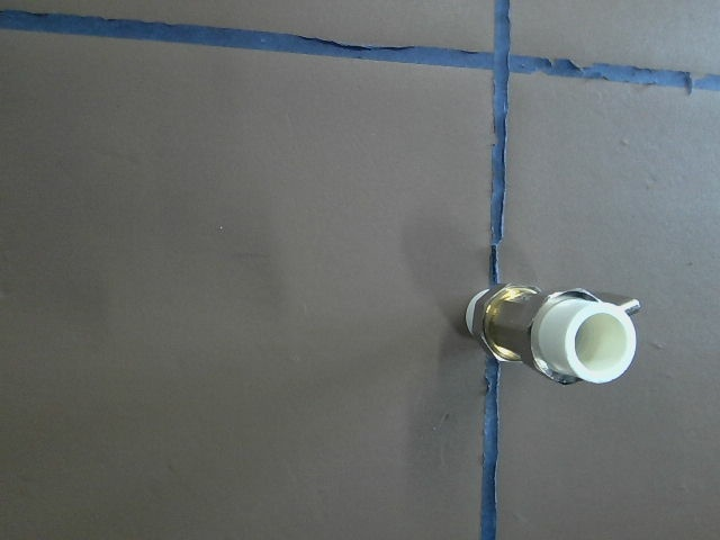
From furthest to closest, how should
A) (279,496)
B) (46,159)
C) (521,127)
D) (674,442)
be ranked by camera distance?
(674,442) → (521,127) → (279,496) → (46,159)

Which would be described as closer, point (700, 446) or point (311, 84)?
point (311, 84)

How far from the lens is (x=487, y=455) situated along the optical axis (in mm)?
307

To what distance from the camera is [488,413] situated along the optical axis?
307 millimetres

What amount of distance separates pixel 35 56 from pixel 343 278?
192 mm

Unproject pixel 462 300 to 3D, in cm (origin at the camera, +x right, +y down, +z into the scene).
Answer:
(5.9, 1.6, 30.3)

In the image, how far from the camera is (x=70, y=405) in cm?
26.7

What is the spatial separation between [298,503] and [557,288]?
193 millimetres

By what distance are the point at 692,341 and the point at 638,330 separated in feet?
0.13

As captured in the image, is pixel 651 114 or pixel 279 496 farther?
pixel 651 114

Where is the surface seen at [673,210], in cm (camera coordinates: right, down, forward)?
(19.5, -3.9, 32.6)

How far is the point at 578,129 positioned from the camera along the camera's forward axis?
1.028 feet

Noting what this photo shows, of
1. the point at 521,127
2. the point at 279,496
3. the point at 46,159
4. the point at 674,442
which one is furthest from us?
the point at 674,442

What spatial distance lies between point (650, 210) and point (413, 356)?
0.17 m

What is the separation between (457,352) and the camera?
302mm

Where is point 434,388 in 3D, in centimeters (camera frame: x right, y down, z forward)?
(4.3, 6.6, 30.0)

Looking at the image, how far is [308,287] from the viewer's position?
28.7cm

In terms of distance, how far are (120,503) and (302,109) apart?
0.751ft

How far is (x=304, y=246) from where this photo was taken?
28.6 centimetres

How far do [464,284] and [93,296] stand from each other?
7.85 inches

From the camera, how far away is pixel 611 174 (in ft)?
1.04

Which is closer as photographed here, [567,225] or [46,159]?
[46,159]

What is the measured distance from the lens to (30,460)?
264 mm
